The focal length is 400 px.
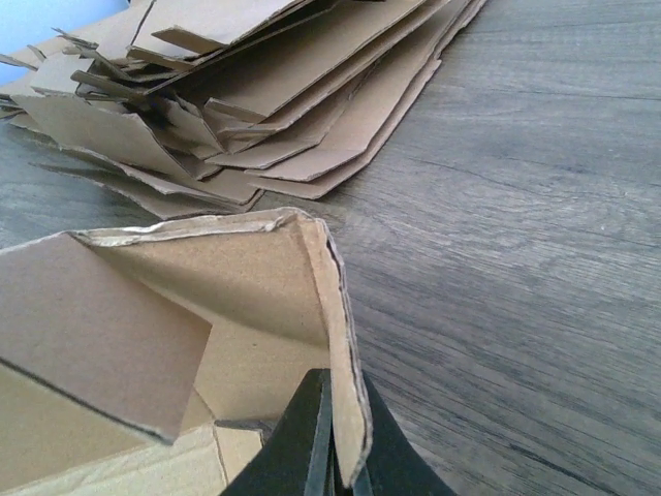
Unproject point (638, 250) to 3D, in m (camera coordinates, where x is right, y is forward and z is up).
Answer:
(0.143, 0.184, -0.001)

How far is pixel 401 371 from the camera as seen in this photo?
0.177 metres

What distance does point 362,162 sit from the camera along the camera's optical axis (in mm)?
267

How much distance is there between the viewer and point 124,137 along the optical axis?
268mm

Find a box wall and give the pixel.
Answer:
(332,300)

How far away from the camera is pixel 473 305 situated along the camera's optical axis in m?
0.188

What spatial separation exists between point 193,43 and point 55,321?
0.808ft

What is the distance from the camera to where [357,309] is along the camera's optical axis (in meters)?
0.202

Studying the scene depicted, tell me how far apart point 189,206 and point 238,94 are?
0.151 meters

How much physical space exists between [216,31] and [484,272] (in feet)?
0.808

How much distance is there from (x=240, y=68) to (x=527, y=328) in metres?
0.322

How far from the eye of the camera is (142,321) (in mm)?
101

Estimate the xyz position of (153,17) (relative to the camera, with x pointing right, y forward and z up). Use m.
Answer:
(-0.124, 0.281, 0.163)

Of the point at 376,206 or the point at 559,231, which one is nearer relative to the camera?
the point at 559,231

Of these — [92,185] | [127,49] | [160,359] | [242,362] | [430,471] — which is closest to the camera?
[430,471]

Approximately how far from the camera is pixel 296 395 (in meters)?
0.076

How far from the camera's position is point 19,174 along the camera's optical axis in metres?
0.403

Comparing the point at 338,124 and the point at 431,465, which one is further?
the point at 338,124
